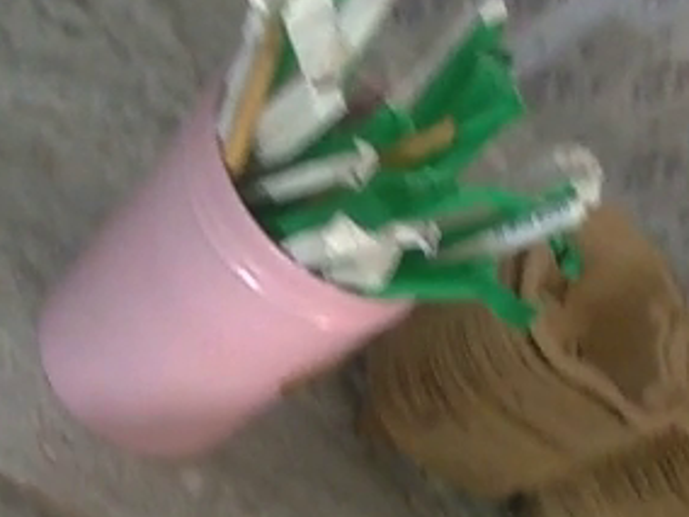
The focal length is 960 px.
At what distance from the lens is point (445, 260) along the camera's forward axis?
0.319m

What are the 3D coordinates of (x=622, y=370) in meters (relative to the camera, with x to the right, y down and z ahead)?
(0.131, 0.052, 0.440)

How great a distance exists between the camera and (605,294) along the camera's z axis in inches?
18.47

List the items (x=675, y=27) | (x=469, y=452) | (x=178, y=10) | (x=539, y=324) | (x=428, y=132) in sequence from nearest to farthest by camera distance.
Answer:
1. (x=428, y=132)
2. (x=539, y=324)
3. (x=469, y=452)
4. (x=178, y=10)
5. (x=675, y=27)

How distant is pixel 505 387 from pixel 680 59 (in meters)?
0.361

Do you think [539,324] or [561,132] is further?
[561,132]

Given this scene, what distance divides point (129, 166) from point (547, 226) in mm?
256

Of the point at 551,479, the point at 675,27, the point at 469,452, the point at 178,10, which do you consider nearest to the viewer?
the point at 469,452

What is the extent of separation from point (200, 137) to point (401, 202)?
0.076m

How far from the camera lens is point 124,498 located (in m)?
0.409

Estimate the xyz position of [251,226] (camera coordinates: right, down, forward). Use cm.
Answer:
(-2.9, -1.0, 30.6)

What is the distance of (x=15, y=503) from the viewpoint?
0.385 meters

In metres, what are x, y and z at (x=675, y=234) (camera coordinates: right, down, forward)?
(0.277, -0.020, 0.773)

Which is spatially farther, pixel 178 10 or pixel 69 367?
pixel 178 10

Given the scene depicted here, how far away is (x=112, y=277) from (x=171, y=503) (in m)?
0.109

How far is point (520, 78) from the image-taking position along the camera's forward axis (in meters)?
0.688

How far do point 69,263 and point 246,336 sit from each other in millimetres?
141

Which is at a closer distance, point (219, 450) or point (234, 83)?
point (234, 83)

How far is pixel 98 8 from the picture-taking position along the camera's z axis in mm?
530

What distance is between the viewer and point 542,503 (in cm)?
48.9

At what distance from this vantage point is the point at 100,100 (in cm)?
50.0

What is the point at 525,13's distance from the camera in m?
0.646

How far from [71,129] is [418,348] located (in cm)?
20.3
